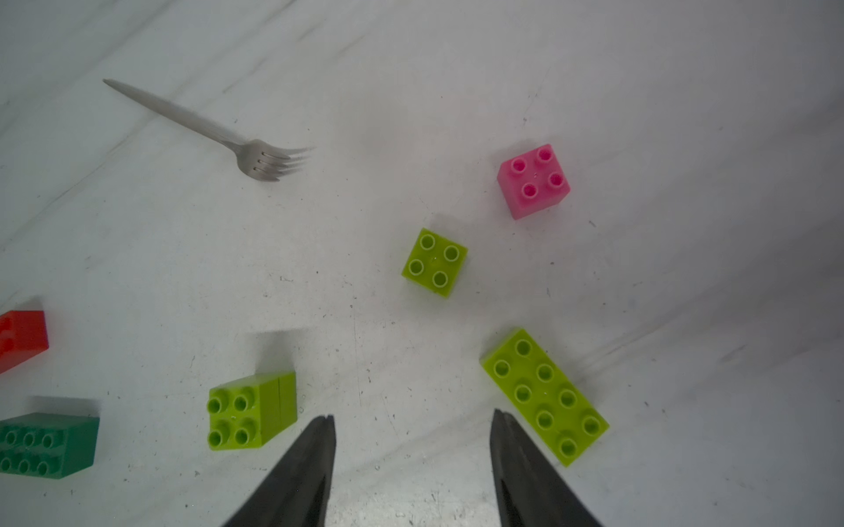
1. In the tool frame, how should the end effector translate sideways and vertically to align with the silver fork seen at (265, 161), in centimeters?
11.7 centimeters left, 5.1 centimeters up
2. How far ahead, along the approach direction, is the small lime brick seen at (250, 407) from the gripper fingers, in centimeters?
4.9 centimeters
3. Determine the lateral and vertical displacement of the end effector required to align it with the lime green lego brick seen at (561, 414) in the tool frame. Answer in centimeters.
8.1 centimeters right, 5.2 centimeters down
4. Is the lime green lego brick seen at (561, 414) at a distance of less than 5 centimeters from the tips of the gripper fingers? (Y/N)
N
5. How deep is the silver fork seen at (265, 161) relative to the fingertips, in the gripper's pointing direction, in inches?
7.0 inches
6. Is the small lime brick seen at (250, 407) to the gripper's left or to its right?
left
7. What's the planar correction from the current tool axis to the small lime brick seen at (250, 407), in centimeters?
8.9 centimeters left, 5.1 centimeters down
